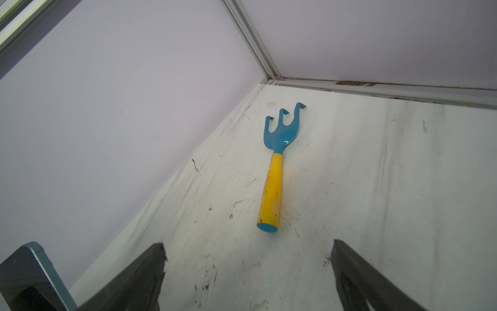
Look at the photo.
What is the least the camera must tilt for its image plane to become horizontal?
55°
